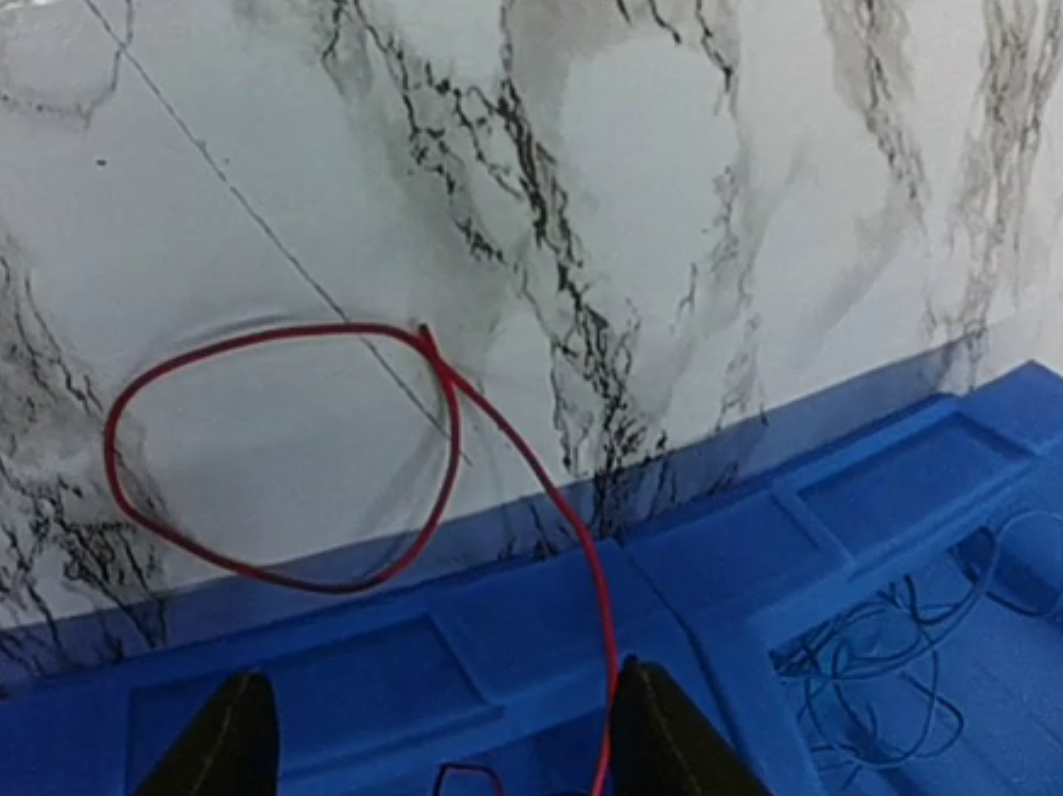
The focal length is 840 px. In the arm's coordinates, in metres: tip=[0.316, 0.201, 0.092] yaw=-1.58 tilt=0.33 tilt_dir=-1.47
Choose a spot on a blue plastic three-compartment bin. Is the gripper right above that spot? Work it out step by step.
Blue plastic three-compartment bin: at (1018, 491)
Spot straight below the gripper: (308, 389)
Error right in the picture ≈ 0.163 m
Error up in the picture ≈ -0.036 m
Picture right, in the arm's axes = (cos(yaw), sin(yaw)) = (cos(-1.58), sin(-1.58)) = (-0.009, -1.000)
Picture up, in the arm's axes = (-sin(yaw), cos(yaw)) = (1.000, -0.009)
Move = error right · picture right + error up · picture up = 0.163 · (-0.009, -1.000) + (-0.036) · (1.000, -0.009) = (-0.037, -0.163) m
Goal = tip + move = (0.316, 0.201) + (-0.037, -0.163) = (0.279, 0.038) m
Length of the move = √((-0.037)² + (-0.163)²) = 0.167 m
Lined up (within 0.02 m)? 0.167 ≥ 0.02, so no
